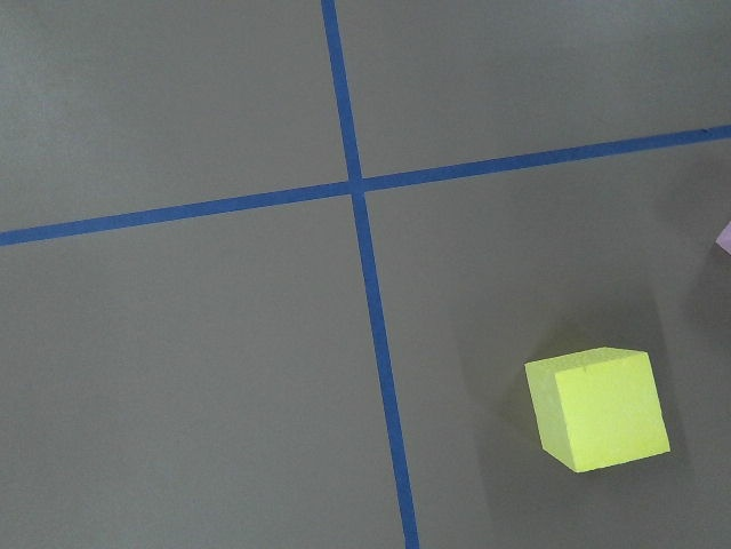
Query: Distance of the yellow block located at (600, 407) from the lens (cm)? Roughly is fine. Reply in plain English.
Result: From the lens, the yellow block located at (600, 407) is about 32 cm away.
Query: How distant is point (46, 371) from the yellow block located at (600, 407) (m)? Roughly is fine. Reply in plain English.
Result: distance from the yellow block located at (600, 407) to point (46, 371) is roughly 0.38 m
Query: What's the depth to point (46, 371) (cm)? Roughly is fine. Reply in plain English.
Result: The estimated depth of point (46, 371) from the camera is 38 cm.
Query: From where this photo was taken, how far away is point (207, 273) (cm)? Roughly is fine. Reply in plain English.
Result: The distance between the lens and point (207, 273) is 39 cm.
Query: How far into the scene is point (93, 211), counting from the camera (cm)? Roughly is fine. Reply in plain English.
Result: Measured from the camera, point (93, 211) is 39 cm away.
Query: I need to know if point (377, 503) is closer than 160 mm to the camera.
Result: no
